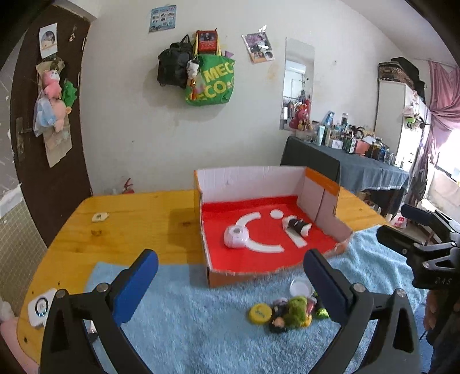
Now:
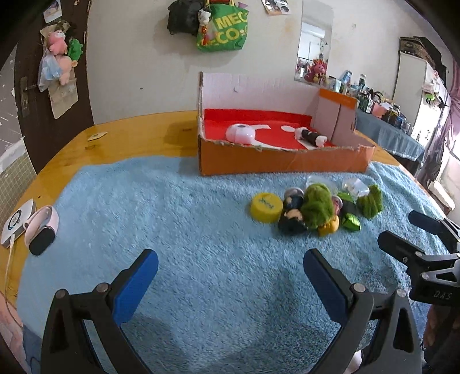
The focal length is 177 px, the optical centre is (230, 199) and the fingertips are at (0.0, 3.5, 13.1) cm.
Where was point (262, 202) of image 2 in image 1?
[257, 313]
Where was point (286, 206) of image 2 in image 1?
[273, 314]
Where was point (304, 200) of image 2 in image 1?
[286, 310]
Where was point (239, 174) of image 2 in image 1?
[239, 283]
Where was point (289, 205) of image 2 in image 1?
[276, 312]
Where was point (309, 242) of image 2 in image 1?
[290, 333]
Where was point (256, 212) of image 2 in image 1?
[253, 319]
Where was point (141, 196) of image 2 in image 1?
[167, 307]
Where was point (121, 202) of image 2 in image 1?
[151, 312]
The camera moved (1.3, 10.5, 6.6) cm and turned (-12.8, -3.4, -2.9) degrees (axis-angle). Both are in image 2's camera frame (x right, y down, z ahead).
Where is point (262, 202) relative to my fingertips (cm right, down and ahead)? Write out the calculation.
Same point in image 1: (257, 313)
Lens distortion: too large to triangulate
Depth ≈ 16.3 cm
Right of the camera = (x - centre x) × depth / focal length = (262 - 230) × 16.3 / 177 = 2.9 cm
Down from the camera = (y - centre y) × depth / focal length = (202 - 199) × 16.3 / 177 = 0.3 cm
From the fingertips = (right, down, depth) - fingertips = (2.9, 0.3, 16.3) - (0.0, 3.5, 13.1) = (2.9, -3.2, 3.2) cm
Between the fingers? no
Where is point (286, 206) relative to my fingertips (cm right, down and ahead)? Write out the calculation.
Same point in image 1: (273, 314)
Lens distortion: too large to triangulate
Depth ≈ 16.0 cm
Right of the camera ≈ 5.2 cm
Down from the camera ≈ 0.7 cm
From the fingertips = (right, down, depth) - fingertips = (5.2, 0.7, 16.0) - (0.0, 3.5, 13.1) = (5.2, -2.8, 2.9) cm
Between the fingers? no
